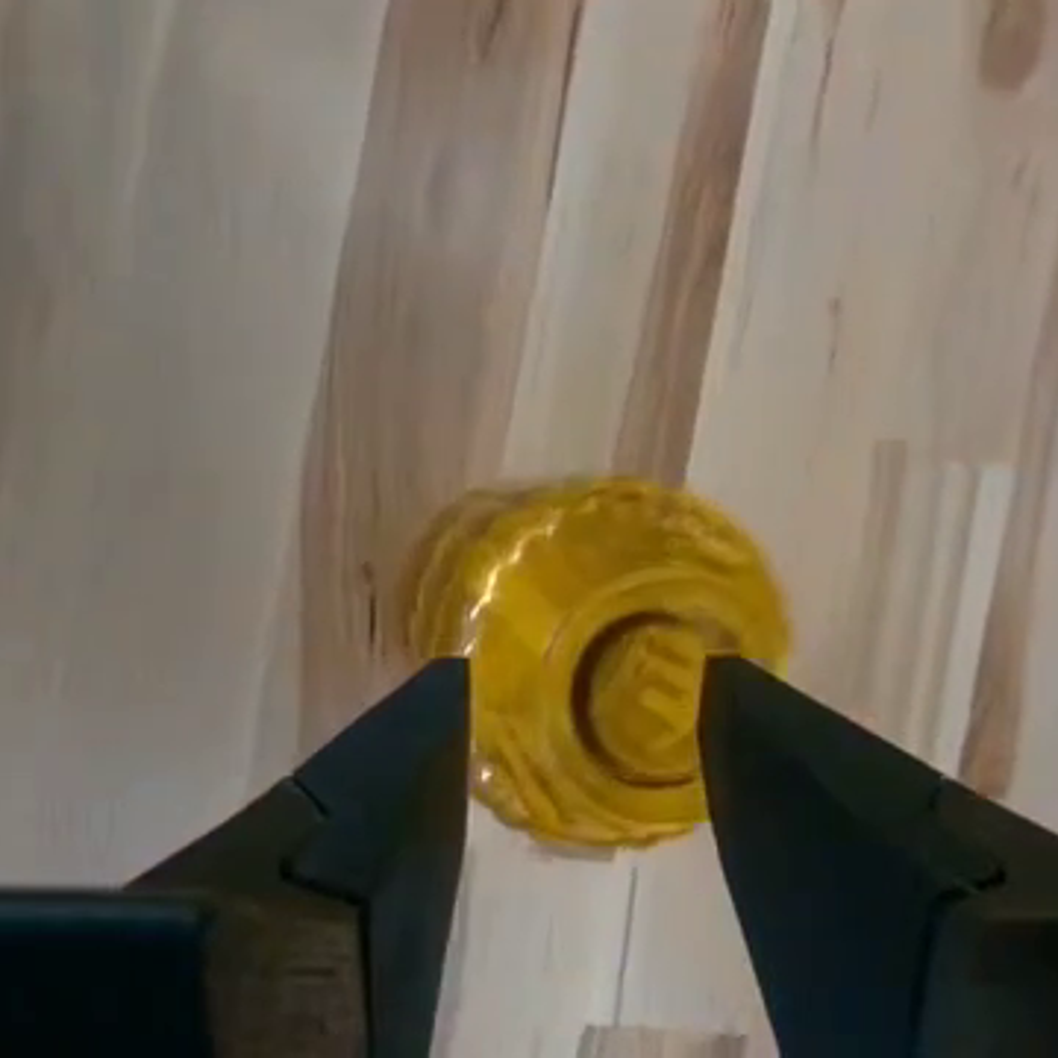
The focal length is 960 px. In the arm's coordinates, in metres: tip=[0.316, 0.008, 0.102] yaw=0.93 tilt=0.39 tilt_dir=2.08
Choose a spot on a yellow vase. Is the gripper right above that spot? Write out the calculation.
Yellow vase: pixel (586, 583)
Going straight down, the gripper lands at: (562, 679)
Offset right in the image: about 0.004 m
Offset up in the image: about 0.013 m
Image right, in the arm's axes = (cos(yaw), sin(yaw)) = (cos(0.93), sin(0.93)) = (0.598, 0.802)
Image up, in the arm's axes = (-sin(yaw), cos(yaw)) = (-0.802, 0.598)
Move = offset right * image right + offset up * image up = 0.004 * (0.598, 0.802) + 0.013 * (-0.802, 0.598) = (-0.008, 0.011) m
Target = tip + move = (0.316, 0.008) + (-0.008, 0.011) = (0.308, 0.019) m
Length of the move = sqrt((-0.008)^2 + 0.011^2) = 0.014 m
Lined up (within 0.02 m)? 0.014 < 0.02, so yes
